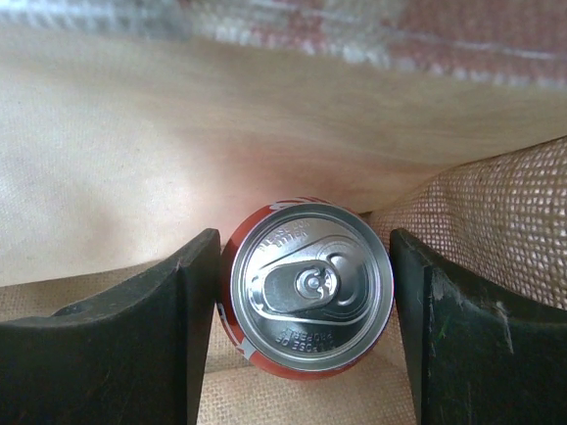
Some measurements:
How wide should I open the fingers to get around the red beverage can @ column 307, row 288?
5.4 centimetres
